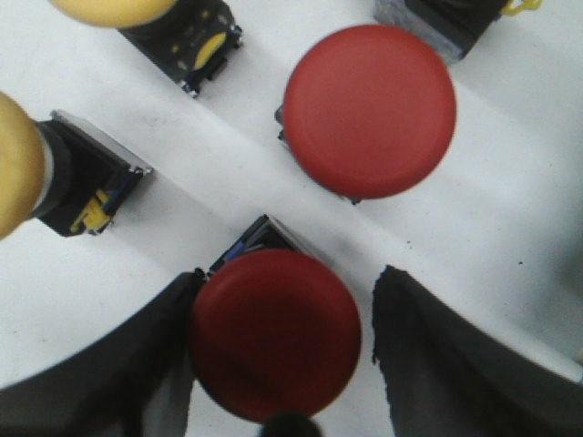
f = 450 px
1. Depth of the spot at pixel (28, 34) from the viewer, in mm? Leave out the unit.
174
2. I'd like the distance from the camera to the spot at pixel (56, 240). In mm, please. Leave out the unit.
175
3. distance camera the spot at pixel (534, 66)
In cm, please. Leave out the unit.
17.2
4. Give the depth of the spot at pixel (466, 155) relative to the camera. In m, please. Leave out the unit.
0.173
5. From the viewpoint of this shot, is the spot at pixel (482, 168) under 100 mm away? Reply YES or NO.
NO
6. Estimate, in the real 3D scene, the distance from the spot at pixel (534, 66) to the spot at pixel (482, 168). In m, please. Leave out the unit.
0.043
